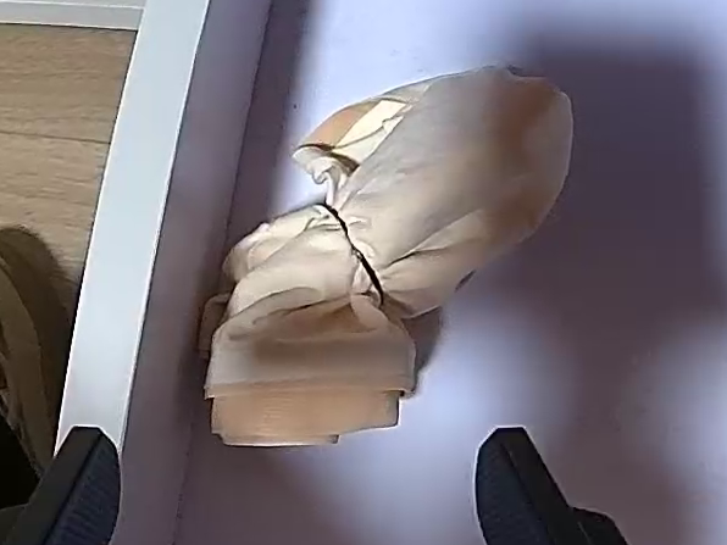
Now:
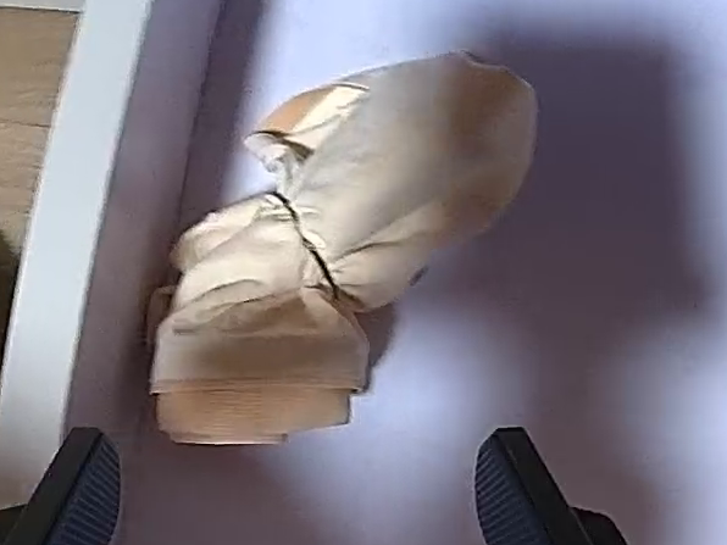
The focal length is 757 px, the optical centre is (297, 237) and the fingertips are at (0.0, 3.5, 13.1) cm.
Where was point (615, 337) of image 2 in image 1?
[649, 340]
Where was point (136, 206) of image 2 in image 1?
[190, 218]
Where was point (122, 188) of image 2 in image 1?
[178, 201]
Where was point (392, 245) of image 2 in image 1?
[437, 253]
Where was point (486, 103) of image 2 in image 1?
[526, 114]
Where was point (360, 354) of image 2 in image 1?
[408, 357]
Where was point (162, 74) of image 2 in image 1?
[213, 90]
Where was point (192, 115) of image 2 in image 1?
[241, 129]
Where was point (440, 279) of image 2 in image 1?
[483, 285]
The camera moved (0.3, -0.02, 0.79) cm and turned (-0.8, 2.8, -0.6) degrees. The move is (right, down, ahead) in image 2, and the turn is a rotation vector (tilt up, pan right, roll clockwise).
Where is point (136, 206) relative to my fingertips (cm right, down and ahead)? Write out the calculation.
Same point in image 1: (190, 218)
Lens distortion: too large to triangulate
Estimated depth: about 18.9 cm
Right of the camera = (x - centre x) * depth / focal length = (136 - 297) * 18.9 / 757 = -4.0 cm
Down from the camera = (y - centre y) * depth / focal length = (206 - 237) * 18.9 / 757 = -0.8 cm
Offset = (right, down, depth) - fingertips = (-4.0, -0.8, 18.9) - (0.0, 3.5, 13.1) = (-4.0, -4.3, 5.8) cm
Would the fingertips close on that exact spot? no
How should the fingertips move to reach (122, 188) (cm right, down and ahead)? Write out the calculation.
Same point in image 1: (178, 201)
Lens distortion: too large to triangulate
Estimated depth: about 17.7 cm
Right of the camera = (x - centre x) * depth / focal length = (122 - 297) * 17.7 / 757 = -4.1 cm
Down from the camera = (y - centre y) * depth / focal length = (188 - 237) * 17.7 / 757 = -1.1 cm
Offset = (right, down, depth) - fingertips = (-4.1, -1.1, 17.7) - (0.0, 3.5, 13.1) = (-4.1, -4.6, 4.6) cm
Would the fingertips close on that exact spot? no
